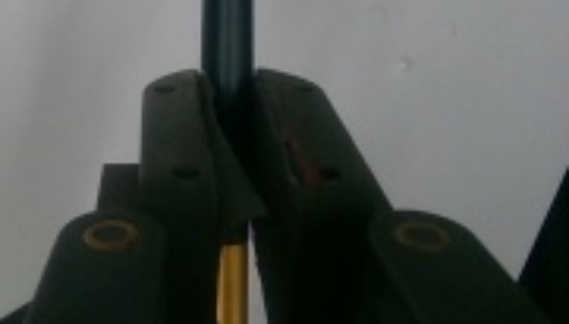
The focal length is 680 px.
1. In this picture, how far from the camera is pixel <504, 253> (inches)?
8.1 in
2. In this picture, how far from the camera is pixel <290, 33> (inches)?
7.0 in
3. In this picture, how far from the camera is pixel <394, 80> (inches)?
7.4 in
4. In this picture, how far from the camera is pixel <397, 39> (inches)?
7.3 in
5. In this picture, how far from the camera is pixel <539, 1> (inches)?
7.4 in
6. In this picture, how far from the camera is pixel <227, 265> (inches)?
3.6 in
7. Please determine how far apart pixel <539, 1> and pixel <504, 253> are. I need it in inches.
2.7 in
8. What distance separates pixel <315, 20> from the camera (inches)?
7.0 in
